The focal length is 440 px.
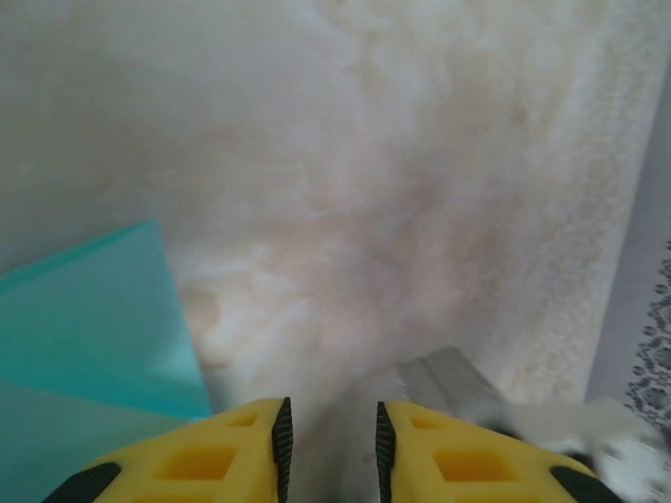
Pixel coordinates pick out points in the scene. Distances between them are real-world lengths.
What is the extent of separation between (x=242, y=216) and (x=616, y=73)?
1.229 ft

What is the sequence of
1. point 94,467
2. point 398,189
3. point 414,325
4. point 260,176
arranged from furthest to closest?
point 414,325
point 398,189
point 260,176
point 94,467

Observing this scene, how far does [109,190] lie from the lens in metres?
0.094

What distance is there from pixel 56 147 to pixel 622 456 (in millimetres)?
147

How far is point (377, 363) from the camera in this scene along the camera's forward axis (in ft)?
0.611

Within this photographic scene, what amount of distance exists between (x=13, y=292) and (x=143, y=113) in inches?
1.77

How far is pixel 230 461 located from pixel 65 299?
52 mm

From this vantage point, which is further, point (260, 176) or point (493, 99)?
point (493, 99)

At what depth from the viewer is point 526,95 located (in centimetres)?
23.9

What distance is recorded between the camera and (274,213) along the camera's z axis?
12.8 centimetres

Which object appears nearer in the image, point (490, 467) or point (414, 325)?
point (490, 467)

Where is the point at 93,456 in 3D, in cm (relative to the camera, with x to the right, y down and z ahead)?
(-5.7, 4.9, 10.1)

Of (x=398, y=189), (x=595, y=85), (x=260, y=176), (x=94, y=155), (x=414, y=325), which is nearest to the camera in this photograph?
(x=94, y=155)

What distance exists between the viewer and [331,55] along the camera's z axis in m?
0.132

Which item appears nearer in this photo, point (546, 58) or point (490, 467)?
point (490, 467)

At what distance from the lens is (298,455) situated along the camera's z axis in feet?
0.526

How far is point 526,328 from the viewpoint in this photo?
33.0 centimetres

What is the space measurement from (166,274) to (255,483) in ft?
0.199

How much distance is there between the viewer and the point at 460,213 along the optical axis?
212 millimetres

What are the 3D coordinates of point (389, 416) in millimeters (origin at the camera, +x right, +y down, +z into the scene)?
(10, 31, 82)

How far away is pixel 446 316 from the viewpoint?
8.86 inches

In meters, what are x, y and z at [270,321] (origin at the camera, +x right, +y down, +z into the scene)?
(-0.020, 0.022, 0.136)

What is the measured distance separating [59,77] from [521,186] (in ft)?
0.789
